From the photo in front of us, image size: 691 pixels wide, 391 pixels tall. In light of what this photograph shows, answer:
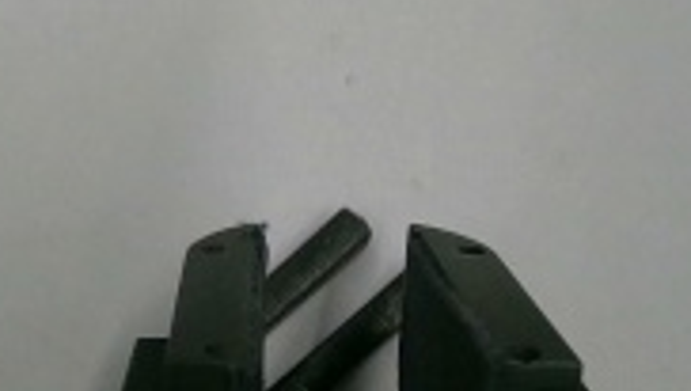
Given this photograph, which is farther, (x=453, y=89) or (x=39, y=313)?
(x=453, y=89)

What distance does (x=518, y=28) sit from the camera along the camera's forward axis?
0.493ft

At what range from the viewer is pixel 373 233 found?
0.421 feet

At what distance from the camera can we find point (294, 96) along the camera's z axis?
13.8cm

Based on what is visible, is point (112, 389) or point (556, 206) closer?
point (112, 389)

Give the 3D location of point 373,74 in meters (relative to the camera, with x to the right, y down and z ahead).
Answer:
(0.004, -0.020, 0.142)

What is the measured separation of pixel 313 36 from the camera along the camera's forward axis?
144 mm

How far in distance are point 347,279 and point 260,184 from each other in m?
0.021

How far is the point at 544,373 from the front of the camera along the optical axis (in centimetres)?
6.6

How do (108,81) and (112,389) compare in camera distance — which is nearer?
(112,389)

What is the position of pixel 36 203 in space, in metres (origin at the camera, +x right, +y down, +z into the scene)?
(-0.048, 0.001, 0.123)

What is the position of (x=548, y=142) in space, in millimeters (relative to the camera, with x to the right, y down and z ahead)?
(33, -9, 140)

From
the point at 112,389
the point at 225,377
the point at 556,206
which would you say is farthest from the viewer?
the point at 556,206

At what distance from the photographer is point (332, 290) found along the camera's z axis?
12.3 cm

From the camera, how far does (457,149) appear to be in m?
0.137

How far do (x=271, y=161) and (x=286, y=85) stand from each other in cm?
1.5

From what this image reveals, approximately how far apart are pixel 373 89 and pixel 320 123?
1.1 centimetres

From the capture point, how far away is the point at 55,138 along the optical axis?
129 millimetres

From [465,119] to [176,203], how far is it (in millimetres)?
50

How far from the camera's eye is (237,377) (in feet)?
0.235

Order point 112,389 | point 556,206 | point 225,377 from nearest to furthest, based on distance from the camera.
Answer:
point 225,377 → point 112,389 → point 556,206

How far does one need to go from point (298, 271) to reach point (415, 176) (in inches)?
1.01
